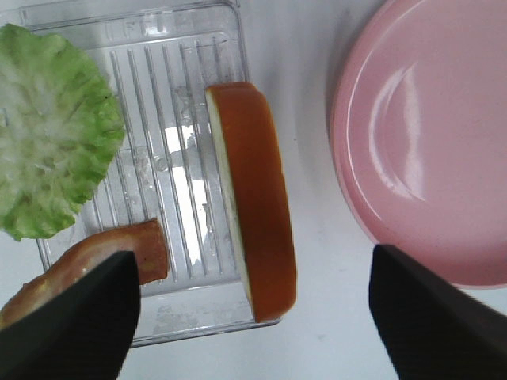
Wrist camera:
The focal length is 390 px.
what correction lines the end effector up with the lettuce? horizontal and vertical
Left 11.2cm, up 1.1cm.
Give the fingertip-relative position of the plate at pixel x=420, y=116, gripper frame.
Right 11.6cm, up 1.4cm, forward 15.8cm.
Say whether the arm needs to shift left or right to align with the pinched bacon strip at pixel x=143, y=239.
Left.
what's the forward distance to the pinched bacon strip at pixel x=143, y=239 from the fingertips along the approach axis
Approx. 13.4cm.
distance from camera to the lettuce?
Approx. 23.7cm.
